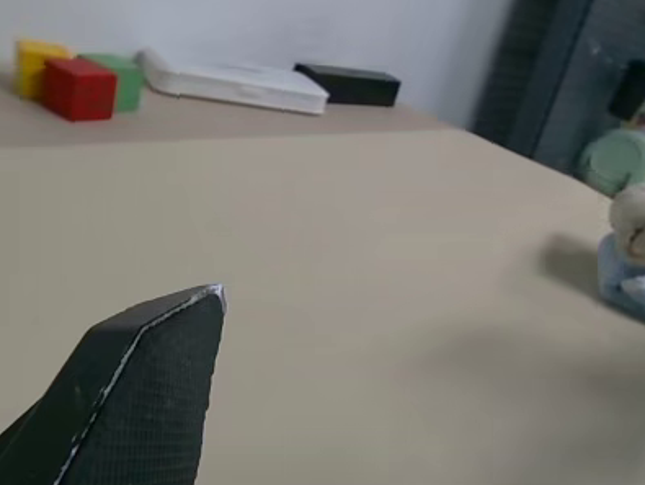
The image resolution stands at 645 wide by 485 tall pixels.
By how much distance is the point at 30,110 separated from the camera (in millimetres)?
537

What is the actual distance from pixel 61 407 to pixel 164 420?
0.051 feet

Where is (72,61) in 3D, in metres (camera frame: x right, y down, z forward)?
(-0.204, -0.149, 0.550)

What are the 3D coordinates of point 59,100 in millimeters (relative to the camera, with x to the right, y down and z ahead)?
(-210, -114, 539)

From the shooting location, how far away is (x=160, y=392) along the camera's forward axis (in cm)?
7.9

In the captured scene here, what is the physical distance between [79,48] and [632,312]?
577 millimetres

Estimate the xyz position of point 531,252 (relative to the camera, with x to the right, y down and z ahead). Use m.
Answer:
(0.174, 0.008, 0.522)

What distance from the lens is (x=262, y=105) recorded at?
0.731 metres

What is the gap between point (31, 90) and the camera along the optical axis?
1.821ft

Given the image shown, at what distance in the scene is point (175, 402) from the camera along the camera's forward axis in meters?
0.084

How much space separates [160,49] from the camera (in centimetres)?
73.2

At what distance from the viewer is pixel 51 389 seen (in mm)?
71

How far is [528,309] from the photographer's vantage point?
1.372ft

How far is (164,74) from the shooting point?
669 millimetres

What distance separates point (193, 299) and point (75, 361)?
0.067ft
